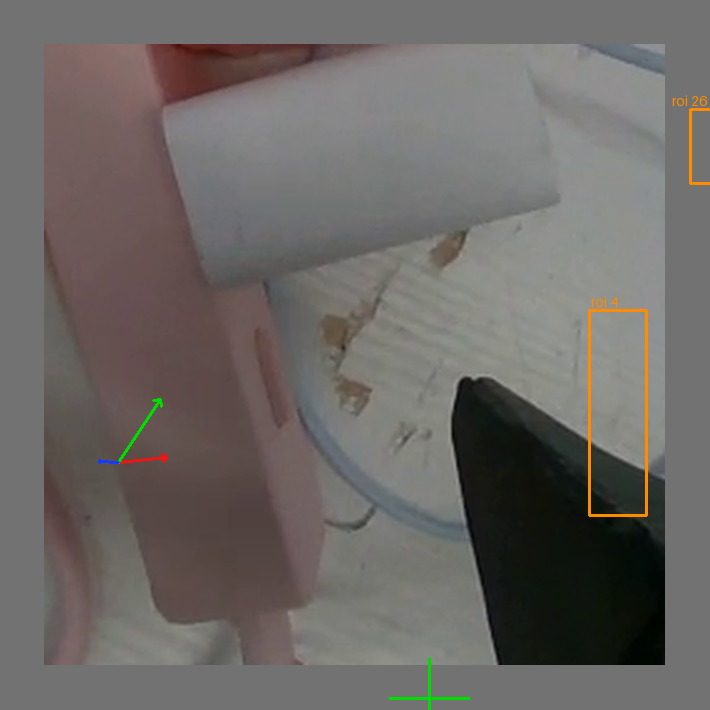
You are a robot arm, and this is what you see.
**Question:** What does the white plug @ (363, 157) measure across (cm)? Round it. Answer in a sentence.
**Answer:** It measures about 3 cm.

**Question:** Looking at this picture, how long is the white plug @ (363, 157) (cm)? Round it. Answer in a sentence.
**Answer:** That's around 5 cm.

